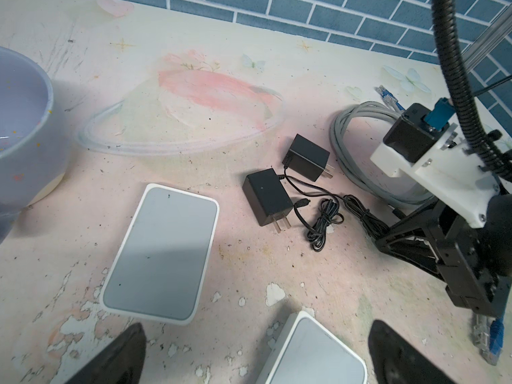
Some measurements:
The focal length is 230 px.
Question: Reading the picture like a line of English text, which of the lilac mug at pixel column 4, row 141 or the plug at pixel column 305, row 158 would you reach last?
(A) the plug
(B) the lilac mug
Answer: (A) the plug

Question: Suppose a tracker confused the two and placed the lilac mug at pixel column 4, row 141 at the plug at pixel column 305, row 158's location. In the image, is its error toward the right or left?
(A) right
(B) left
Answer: (A) right

